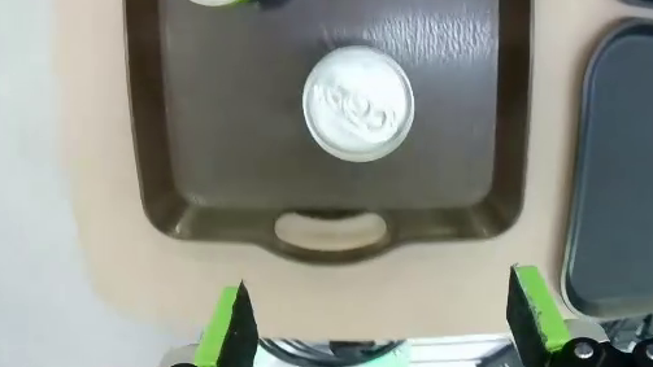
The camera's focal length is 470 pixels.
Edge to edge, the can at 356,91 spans 5.1 centimetres.
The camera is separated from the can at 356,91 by 21.6 centimetres.
